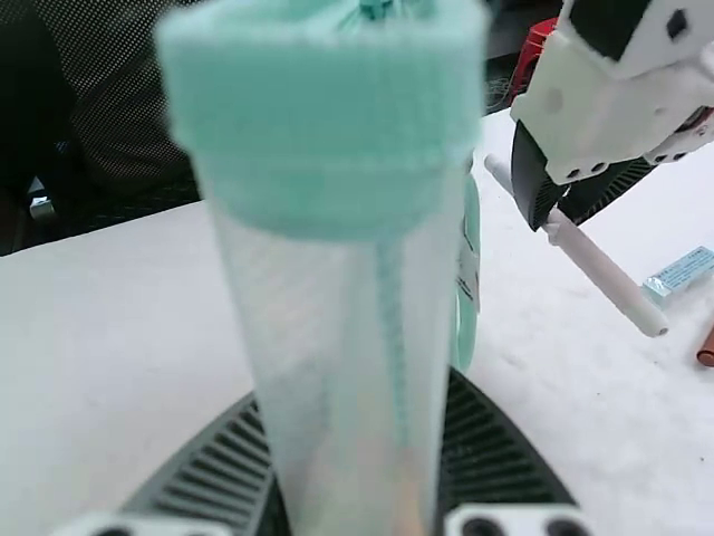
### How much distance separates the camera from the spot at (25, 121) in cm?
62.5

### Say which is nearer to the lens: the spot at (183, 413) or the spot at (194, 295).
spot at (183, 413)

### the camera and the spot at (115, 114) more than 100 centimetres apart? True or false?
False

